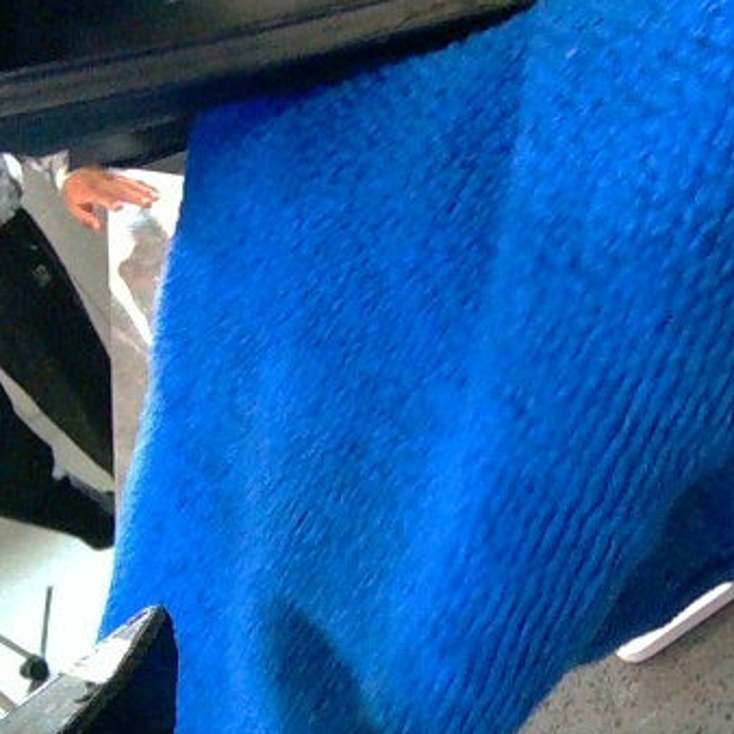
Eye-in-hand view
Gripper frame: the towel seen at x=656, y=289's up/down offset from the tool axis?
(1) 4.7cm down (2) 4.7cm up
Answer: (2) 4.7cm up
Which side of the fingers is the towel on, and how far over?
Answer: 0.8cm right
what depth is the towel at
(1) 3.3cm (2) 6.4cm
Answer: (2) 6.4cm
